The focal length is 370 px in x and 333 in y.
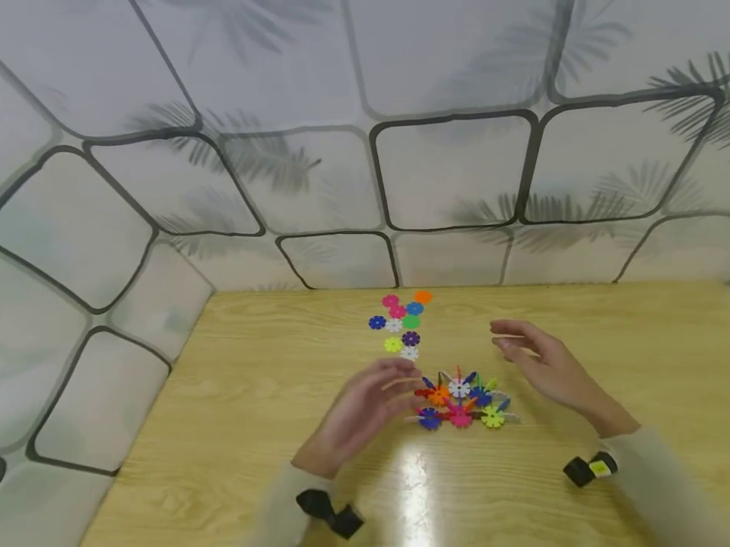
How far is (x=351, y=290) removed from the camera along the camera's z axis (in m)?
0.74

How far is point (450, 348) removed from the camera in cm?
60.4

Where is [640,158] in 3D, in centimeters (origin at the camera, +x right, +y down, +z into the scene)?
(33.2, -15.5, 41.8)

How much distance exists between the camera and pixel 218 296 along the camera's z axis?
77.4cm

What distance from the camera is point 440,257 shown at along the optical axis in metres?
0.61

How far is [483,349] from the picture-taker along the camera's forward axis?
591 mm

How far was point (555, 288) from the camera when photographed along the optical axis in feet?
2.14

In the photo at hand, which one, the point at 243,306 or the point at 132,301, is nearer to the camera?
the point at 132,301

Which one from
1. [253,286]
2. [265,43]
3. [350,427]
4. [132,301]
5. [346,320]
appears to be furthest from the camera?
[253,286]

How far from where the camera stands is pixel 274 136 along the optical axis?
17.47 inches

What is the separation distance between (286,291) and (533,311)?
0.48 m

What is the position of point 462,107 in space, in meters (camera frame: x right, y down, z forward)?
(0.105, -0.200, 0.389)

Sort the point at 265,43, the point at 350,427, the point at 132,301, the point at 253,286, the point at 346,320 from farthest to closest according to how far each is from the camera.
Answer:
the point at 253,286 > the point at 346,320 > the point at 132,301 > the point at 350,427 > the point at 265,43

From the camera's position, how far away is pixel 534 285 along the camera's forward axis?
659 mm

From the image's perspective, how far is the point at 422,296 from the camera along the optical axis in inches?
27.29

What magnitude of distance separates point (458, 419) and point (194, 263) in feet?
1.81

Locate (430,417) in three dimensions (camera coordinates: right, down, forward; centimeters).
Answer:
(9.6, 23.4, 52.8)

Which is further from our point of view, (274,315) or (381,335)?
(274,315)

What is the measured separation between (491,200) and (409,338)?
0.30 meters

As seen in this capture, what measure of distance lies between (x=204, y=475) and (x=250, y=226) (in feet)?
1.34

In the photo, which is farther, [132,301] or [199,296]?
[199,296]

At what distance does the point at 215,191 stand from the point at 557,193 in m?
0.48

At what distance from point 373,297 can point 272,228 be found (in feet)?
0.81
